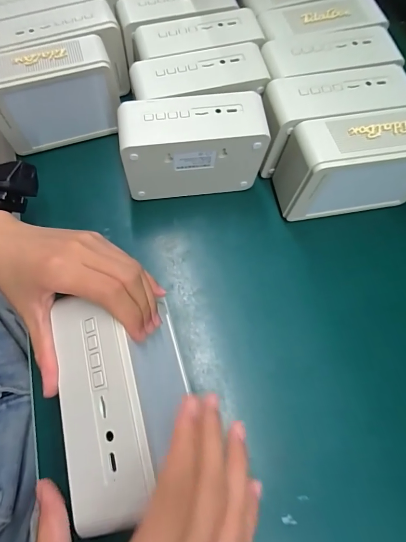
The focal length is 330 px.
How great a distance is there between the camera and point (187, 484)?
188 mm

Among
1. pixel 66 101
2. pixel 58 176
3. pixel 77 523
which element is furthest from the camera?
pixel 58 176

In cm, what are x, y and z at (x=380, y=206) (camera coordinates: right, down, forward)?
(19.4, -7.8, 37.7)

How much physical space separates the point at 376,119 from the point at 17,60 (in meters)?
0.356

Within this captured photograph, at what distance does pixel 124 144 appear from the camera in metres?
0.271

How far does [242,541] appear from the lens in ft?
0.693

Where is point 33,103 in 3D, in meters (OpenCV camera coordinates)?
(-0.183, -0.182, 0.314)

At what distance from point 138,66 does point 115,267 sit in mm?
216

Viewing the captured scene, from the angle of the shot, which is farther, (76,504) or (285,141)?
(285,141)

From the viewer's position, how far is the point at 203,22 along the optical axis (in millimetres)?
320

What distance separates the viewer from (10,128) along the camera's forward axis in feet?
1.085

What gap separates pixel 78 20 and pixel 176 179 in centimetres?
21.2

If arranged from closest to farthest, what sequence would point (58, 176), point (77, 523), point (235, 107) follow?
point (77, 523)
point (235, 107)
point (58, 176)

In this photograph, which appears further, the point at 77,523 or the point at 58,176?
the point at 58,176

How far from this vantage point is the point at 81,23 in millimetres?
314

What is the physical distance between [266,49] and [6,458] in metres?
0.494

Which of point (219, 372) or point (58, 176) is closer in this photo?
point (219, 372)

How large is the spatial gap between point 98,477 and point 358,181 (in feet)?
1.027

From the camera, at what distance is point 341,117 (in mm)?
293

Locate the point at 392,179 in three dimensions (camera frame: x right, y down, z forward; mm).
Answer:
(182, -94, 327)

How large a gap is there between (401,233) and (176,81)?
0.311m

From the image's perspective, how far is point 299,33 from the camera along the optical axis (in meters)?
0.323

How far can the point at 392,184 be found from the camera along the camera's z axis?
0.338 metres
